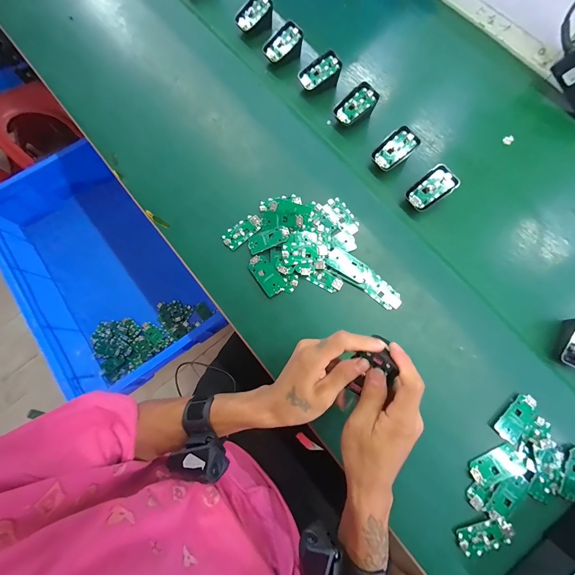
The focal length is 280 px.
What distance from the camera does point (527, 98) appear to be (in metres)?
0.56

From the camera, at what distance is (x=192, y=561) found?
305 mm

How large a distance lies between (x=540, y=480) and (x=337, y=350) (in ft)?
1.07

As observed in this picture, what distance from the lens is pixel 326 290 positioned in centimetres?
41.2

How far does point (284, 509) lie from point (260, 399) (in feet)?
0.88

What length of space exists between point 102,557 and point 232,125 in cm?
55.1

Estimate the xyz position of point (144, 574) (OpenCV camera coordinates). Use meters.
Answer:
(-0.118, 0.236, 0.231)

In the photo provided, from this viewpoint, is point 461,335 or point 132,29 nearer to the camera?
point 461,335

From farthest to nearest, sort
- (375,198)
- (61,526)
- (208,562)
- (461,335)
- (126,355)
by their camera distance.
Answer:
(126,355)
(375,198)
(461,335)
(208,562)
(61,526)

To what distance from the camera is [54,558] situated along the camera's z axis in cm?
19.0

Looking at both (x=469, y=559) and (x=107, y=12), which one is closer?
(x=469, y=559)

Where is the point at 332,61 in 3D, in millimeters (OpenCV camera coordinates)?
(76, -380, 472)

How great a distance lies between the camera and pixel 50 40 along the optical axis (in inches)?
20.76

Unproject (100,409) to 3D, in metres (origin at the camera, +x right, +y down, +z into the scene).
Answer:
(-0.208, 0.136, 0.312)

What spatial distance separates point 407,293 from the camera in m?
0.41

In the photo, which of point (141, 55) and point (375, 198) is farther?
point (141, 55)

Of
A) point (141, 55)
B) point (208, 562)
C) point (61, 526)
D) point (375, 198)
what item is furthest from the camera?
point (141, 55)

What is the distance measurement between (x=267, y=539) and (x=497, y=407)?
0.36m

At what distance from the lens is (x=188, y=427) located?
0.32 meters

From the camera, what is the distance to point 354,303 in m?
0.41

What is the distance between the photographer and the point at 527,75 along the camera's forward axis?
54.7cm

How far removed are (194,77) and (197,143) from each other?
0.513 feet

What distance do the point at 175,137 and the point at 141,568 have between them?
551mm
